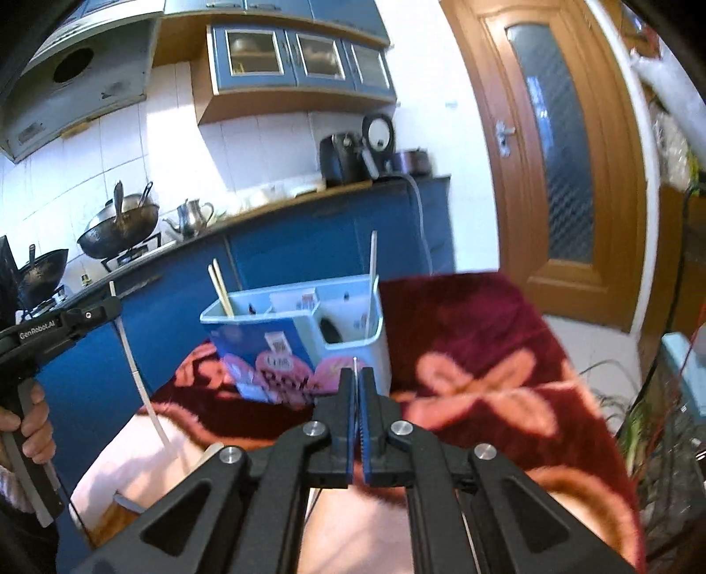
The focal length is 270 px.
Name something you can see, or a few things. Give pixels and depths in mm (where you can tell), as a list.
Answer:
- thin metal utensil (354, 367)
- caddy (305, 318): 218 mm
- spoon (137, 375)

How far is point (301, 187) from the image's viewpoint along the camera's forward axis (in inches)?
42.56

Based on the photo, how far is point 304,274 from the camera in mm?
869

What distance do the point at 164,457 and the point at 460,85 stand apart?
5.739ft

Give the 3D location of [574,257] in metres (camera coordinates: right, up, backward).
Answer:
(1.121, 0.248, -1.019)

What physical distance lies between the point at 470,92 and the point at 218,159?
1.31 meters

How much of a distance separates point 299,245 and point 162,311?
465 millimetres

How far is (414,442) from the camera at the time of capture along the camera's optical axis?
0.228 feet

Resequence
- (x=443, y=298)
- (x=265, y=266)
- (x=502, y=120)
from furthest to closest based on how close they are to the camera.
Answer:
1. (x=502, y=120)
2. (x=265, y=266)
3. (x=443, y=298)

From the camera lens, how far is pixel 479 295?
40.6 centimetres

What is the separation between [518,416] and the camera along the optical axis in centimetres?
19.0

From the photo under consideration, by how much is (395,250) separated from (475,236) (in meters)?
0.59

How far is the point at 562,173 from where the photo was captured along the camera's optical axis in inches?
34.73

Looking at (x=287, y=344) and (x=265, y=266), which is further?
(x=265, y=266)

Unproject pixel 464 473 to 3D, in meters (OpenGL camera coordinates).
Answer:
(0.032, -0.047, -0.062)

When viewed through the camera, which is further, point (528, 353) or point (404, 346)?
point (404, 346)

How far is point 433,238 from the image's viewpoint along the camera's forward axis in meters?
1.37

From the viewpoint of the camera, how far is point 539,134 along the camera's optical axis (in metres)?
0.86
